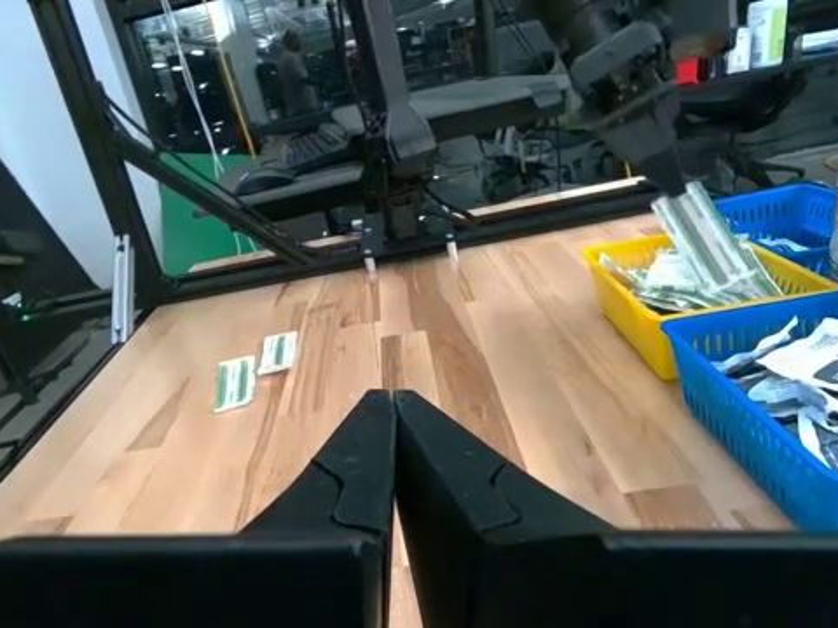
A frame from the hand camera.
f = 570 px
| closest to fingertips between the blue bin at (828, 499) and the yellow bin at (631, 314) | The blue bin. |
